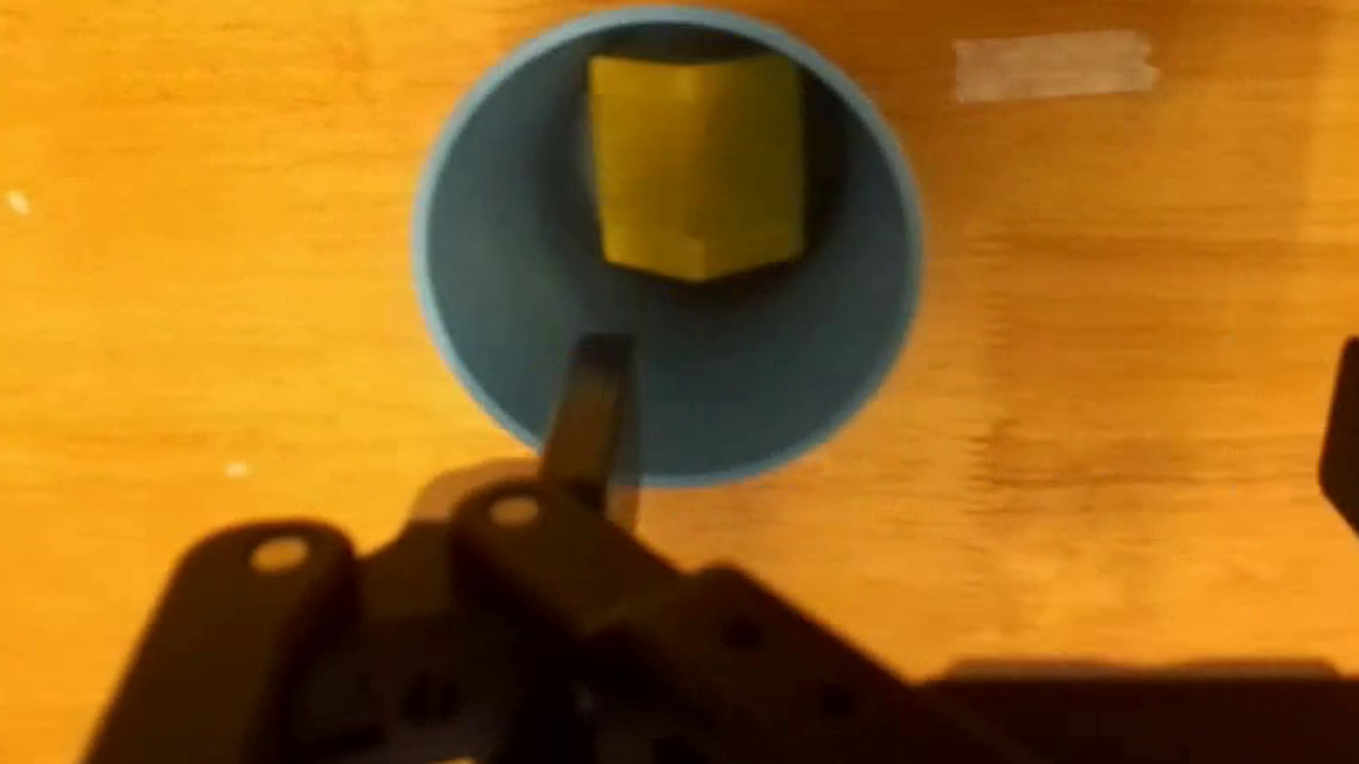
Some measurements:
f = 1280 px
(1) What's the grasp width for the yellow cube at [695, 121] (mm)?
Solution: roughly 41 mm
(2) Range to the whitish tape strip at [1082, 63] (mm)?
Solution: roughly 271 mm
